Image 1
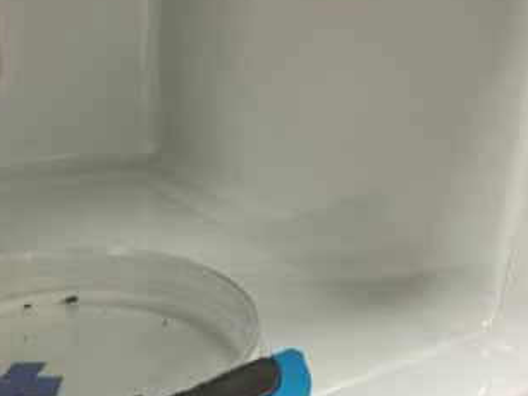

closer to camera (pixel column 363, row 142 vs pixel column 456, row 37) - pixel column 456, row 37
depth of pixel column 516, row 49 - 0.21 m
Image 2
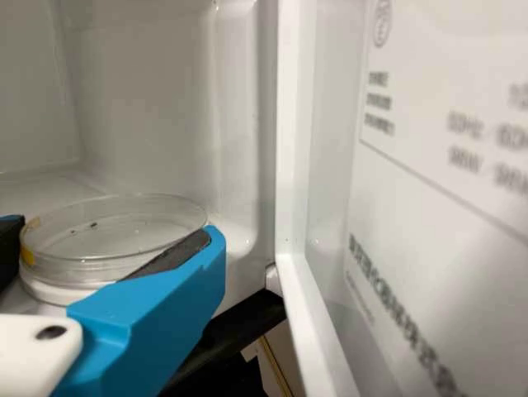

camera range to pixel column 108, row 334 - 0.08 m
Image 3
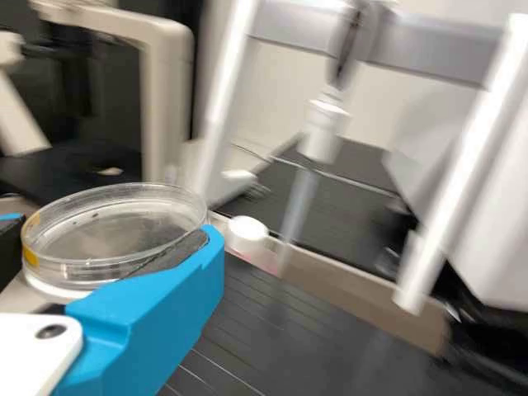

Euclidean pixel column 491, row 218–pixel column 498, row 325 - 0.11 m
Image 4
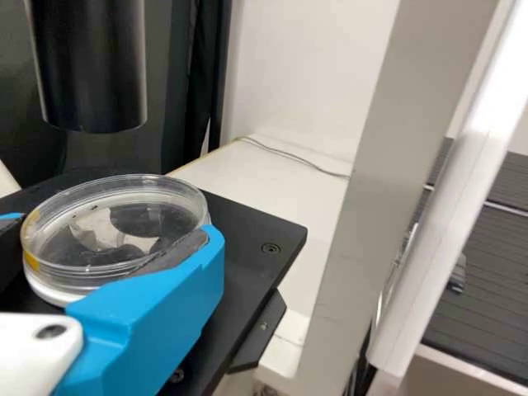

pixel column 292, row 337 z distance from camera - 0.16 m
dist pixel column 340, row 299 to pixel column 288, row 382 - 0.05 m
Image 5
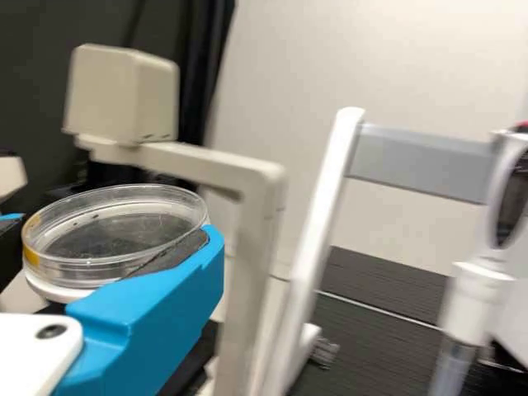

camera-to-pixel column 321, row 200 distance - 0.32 m
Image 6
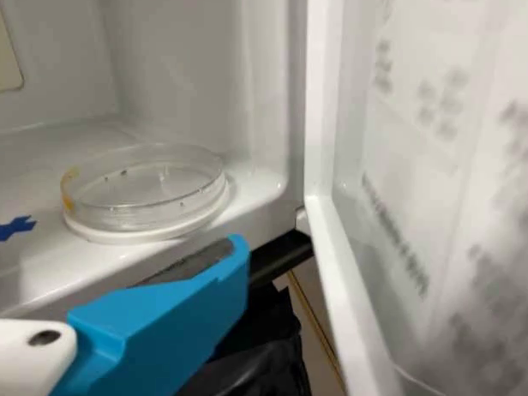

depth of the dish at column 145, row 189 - 0.24 m
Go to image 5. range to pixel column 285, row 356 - 0.33 m
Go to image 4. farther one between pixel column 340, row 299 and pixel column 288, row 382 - pixel column 288, row 382
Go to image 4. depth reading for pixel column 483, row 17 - 0.09 m
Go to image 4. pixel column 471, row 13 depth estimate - 0.09 m
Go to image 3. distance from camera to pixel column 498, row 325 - 0.37 m
